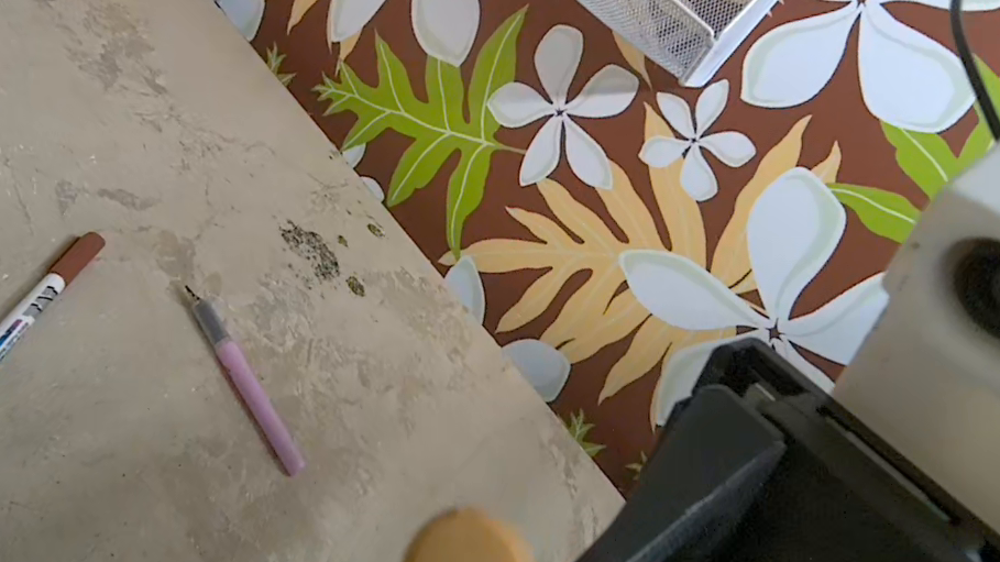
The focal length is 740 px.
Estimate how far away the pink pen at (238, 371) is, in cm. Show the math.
Real span ≈ 12.1 cm
Endpoints: (188, 284), (298, 472)
Span in pixels = √((298 - 188)² + (472 - 284)²) = 218 px
Distance from the camera = focal length · real span / span in pixels = 740 · 12.1 / 218 = 41.1 cm
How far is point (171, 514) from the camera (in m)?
0.337
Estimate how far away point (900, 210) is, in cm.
61.1
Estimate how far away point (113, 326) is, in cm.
38.3
